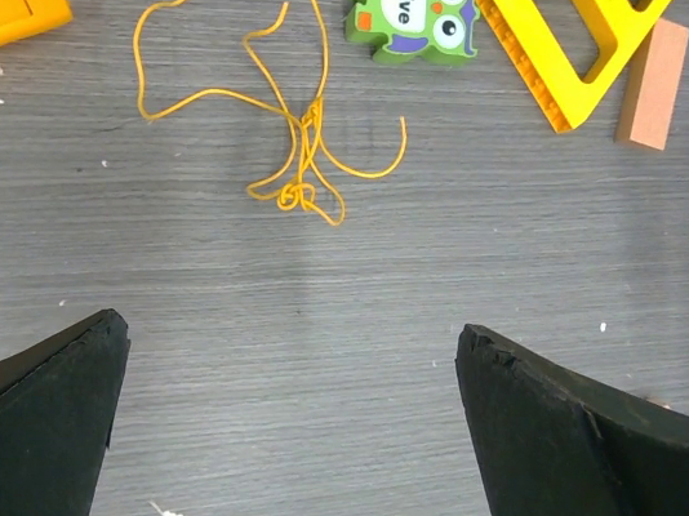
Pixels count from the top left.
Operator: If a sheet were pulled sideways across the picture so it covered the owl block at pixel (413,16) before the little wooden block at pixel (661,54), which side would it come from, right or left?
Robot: left
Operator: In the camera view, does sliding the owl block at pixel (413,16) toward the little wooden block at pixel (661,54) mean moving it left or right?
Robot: right
